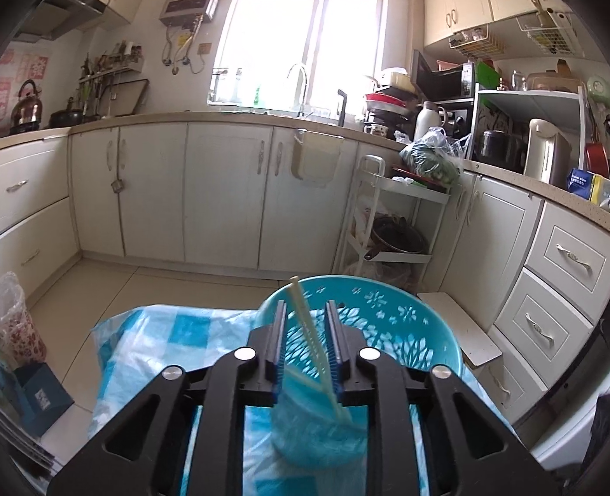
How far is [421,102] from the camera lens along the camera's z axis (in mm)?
1154

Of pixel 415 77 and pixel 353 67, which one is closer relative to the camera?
pixel 415 77

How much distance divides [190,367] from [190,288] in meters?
0.899

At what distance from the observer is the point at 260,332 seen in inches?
3.58

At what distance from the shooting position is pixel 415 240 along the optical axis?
3.272 ft

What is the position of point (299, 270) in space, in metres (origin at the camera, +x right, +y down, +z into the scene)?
(-0.029, 0.112, 1.190)

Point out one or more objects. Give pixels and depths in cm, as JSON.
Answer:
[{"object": "teal bucket", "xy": [382, 337], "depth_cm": 18.8}]

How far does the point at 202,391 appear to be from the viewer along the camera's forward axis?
6.1cm

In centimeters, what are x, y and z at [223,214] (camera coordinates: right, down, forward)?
(-35.9, -14.9, 100.8)

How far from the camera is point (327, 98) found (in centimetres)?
137.4

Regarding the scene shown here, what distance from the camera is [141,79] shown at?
3.312 feet

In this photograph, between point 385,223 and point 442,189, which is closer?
point 442,189

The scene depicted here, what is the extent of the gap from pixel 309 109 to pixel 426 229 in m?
1.002

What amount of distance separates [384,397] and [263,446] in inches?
7.92

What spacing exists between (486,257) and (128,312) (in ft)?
3.253

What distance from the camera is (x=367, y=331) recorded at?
0.633 ft

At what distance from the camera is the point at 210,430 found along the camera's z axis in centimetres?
4.2

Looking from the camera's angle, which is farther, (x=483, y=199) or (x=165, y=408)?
(x=483, y=199)
